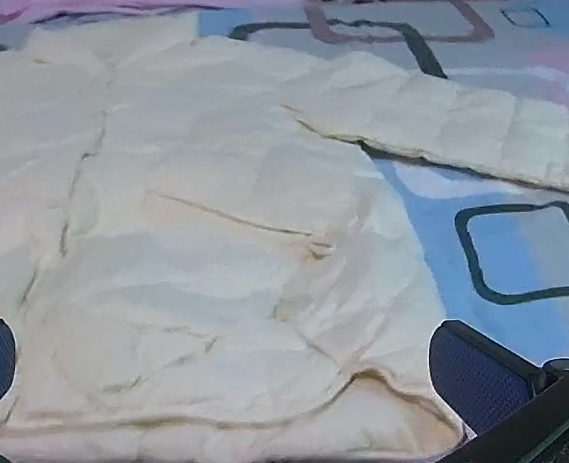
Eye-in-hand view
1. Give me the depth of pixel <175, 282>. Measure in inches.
14.8
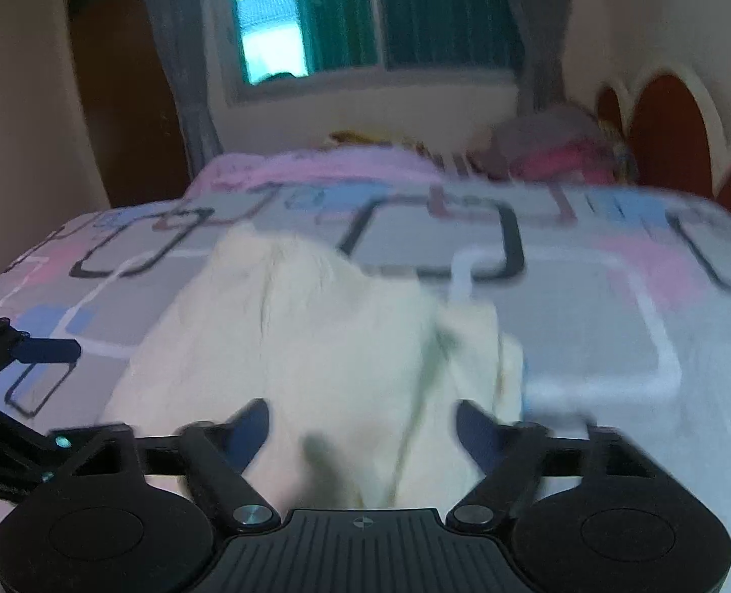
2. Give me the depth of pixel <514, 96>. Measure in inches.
64.9
